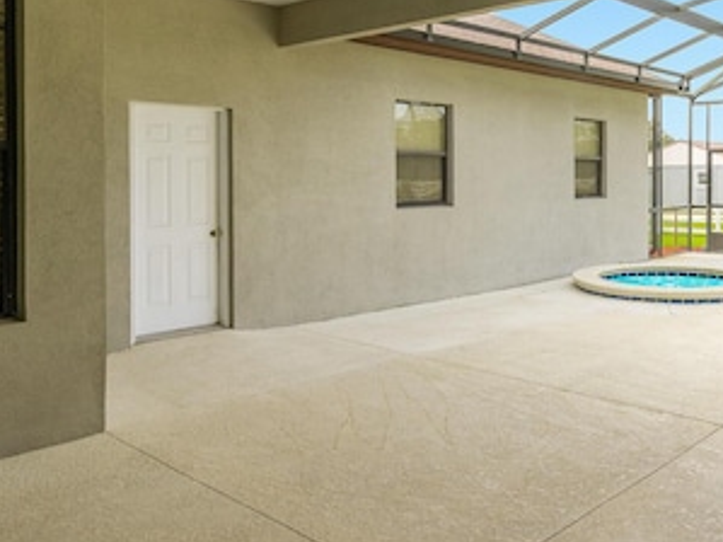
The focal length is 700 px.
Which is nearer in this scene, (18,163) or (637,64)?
(18,163)

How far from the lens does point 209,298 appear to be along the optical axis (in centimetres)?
671

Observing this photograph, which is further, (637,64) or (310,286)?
(637,64)

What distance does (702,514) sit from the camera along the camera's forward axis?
8.98 feet

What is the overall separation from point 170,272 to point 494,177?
3.83m

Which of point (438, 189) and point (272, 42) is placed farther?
point (438, 189)

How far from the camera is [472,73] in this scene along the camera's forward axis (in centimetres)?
801

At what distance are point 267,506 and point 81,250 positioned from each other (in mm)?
1798

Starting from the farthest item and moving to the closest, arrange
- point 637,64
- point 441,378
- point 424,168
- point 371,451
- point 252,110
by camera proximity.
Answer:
point 637,64 > point 424,168 > point 252,110 > point 441,378 > point 371,451

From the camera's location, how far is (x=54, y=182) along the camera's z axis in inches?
160

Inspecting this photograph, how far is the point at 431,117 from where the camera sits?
308 inches

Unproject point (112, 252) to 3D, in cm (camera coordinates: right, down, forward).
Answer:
(-182, -18, 599)

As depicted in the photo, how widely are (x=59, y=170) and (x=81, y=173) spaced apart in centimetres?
10

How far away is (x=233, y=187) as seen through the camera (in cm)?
648

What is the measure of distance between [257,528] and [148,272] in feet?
12.1

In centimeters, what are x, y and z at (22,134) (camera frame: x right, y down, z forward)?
(-163, -71, 395)

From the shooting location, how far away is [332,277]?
23.4ft

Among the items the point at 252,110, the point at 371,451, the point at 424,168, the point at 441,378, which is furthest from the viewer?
the point at 424,168

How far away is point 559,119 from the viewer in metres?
9.04

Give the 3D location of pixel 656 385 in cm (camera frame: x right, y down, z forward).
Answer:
(192, 76, 440)

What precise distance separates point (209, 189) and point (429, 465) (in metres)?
3.82

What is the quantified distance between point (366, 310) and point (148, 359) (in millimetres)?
2210

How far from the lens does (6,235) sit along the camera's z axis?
4.08 m
